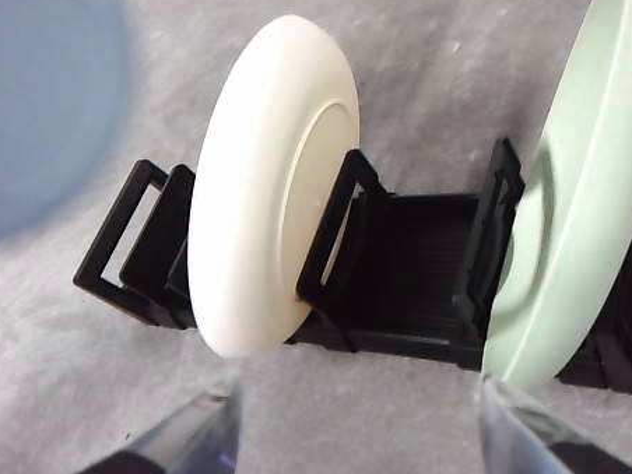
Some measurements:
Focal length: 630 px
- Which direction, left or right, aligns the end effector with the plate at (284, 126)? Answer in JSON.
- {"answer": "left"}
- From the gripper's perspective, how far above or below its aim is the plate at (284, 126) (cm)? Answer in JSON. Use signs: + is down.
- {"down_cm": -2.9}
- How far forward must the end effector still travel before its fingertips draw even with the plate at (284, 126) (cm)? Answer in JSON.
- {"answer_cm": 18.4}
